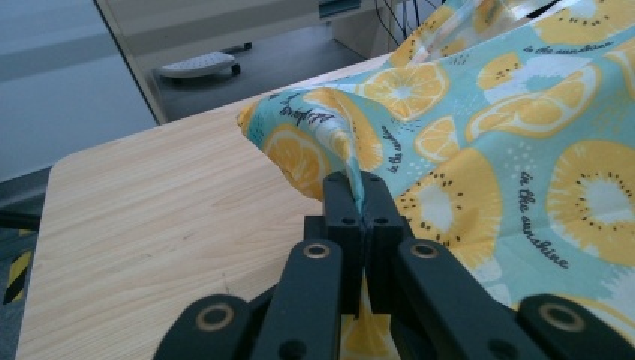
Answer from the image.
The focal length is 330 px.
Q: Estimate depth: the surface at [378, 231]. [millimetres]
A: 79 millimetres from the camera.
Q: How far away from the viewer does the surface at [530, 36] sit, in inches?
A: Roughly 6.7 inches.
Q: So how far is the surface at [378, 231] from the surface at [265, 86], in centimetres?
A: I'd say 170.6 centimetres.
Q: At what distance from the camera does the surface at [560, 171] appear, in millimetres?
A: About 129 millimetres.
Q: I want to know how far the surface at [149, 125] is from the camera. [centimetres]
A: I'd say 132.0 centimetres.
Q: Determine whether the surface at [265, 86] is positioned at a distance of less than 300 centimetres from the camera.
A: Yes.
